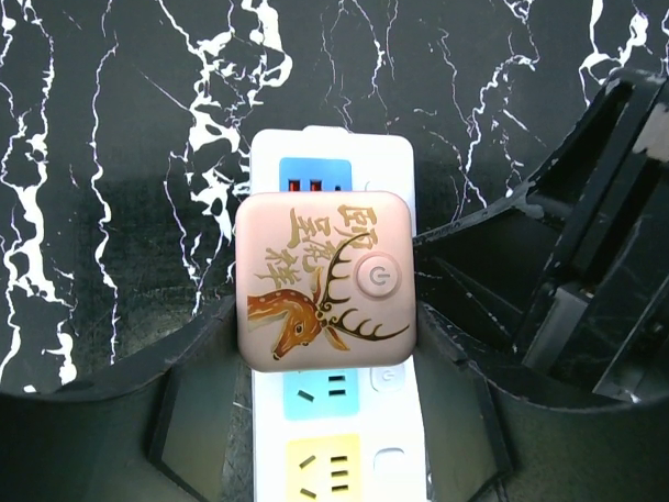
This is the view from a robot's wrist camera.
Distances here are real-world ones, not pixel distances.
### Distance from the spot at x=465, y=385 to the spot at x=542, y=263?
2.3in

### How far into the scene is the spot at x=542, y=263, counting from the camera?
5.1in

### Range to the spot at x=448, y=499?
4.0in

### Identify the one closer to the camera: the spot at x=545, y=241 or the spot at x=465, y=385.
the spot at x=465, y=385

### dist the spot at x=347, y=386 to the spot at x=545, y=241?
4.0in

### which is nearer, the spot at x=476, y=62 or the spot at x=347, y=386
the spot at x=347, y=386

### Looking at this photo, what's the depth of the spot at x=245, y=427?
8.7in

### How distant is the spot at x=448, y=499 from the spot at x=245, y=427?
5.7in

